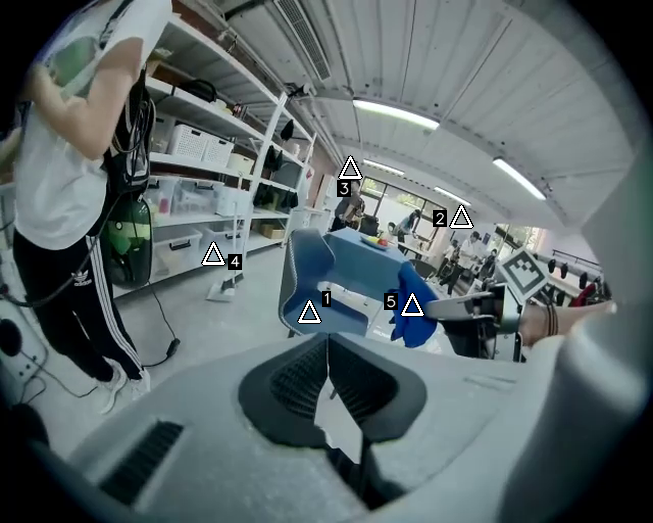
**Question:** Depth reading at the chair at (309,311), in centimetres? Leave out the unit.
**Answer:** 77

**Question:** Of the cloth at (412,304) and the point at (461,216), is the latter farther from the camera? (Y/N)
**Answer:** Y

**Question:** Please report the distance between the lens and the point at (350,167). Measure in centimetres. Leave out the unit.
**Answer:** 512

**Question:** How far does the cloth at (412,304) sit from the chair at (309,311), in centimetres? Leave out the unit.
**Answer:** 63

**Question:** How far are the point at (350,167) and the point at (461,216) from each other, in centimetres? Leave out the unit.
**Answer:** 462

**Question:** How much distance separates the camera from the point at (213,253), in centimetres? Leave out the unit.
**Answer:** 136

